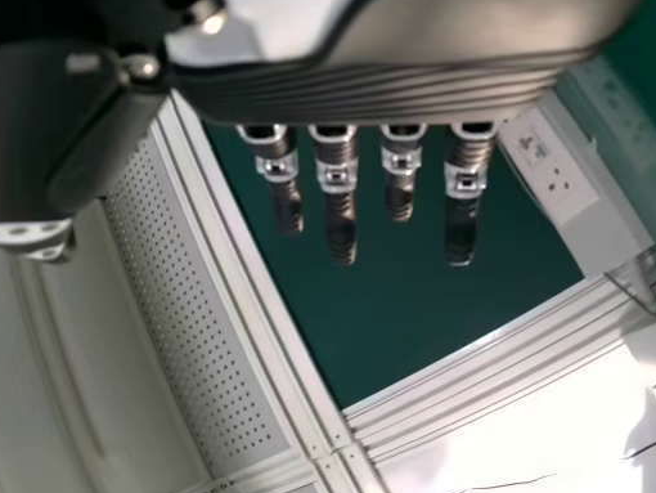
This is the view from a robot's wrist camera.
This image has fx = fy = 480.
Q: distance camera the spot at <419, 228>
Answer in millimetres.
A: approximately 754 mm
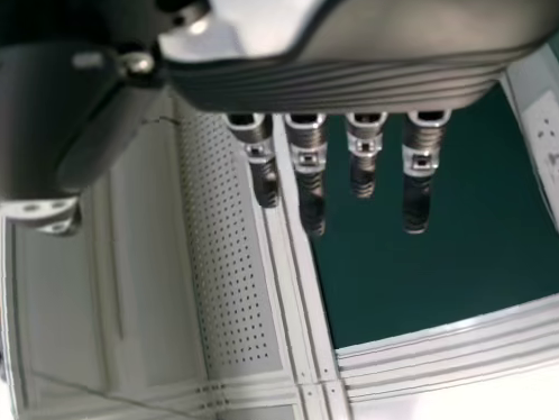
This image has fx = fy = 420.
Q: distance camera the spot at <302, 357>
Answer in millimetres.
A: approximately 836 mm
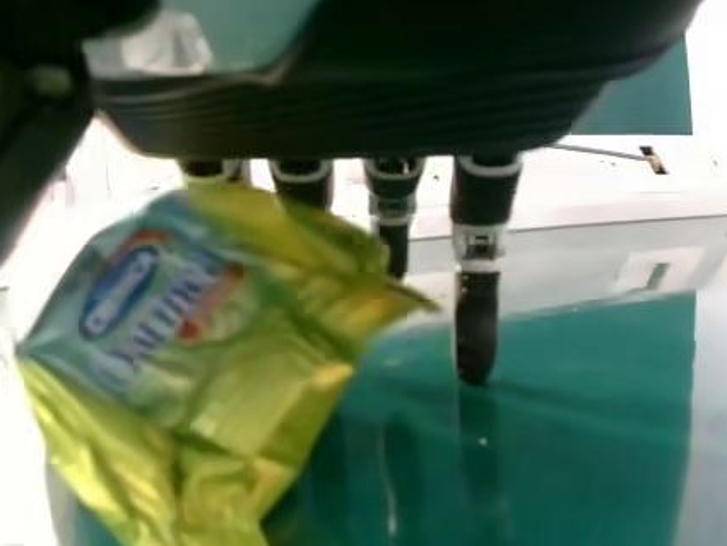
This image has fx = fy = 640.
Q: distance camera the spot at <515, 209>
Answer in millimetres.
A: approximately 609 mm
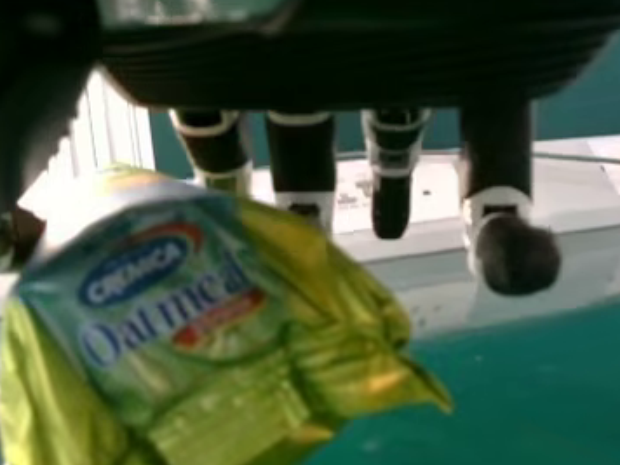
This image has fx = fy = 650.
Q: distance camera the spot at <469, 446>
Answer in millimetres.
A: approximately 181 mm
